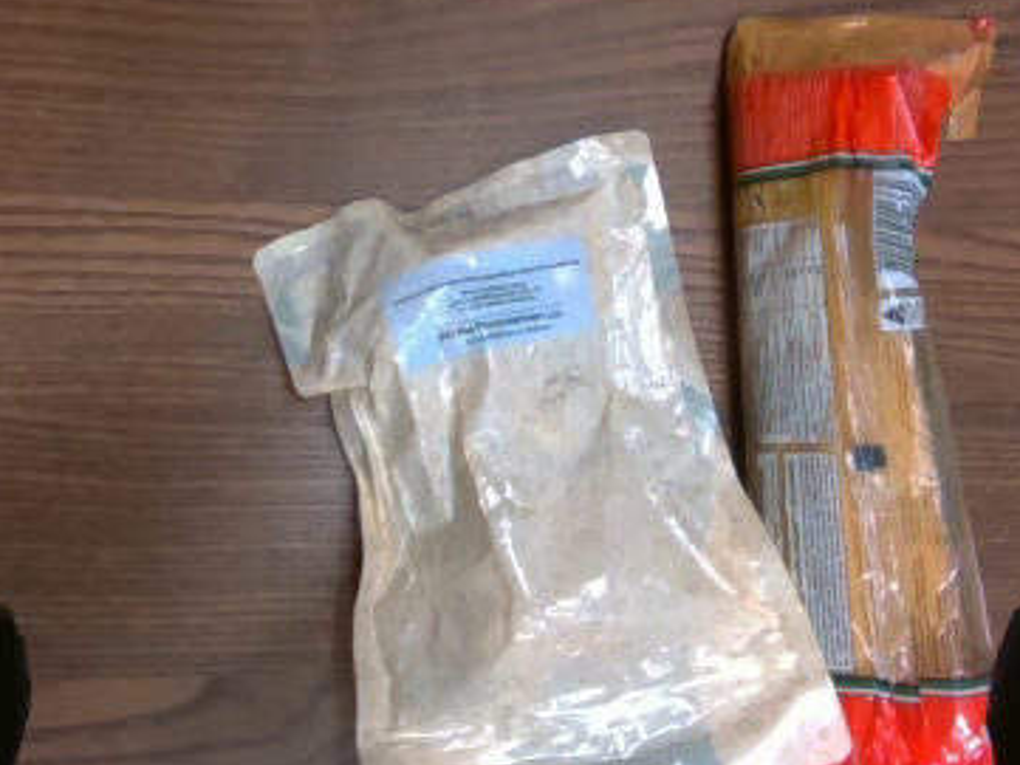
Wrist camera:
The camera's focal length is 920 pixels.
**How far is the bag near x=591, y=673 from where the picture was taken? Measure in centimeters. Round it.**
about 30 centimeters

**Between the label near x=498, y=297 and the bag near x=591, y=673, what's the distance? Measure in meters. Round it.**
about 0.13 meters

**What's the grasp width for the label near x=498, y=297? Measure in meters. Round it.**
about 0.03 meters

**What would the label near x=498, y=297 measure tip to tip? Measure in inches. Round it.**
about 3 inches

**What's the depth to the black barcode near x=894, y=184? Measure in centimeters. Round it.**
about 31 centimeters

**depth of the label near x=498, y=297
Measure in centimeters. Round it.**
about 31 centimeters

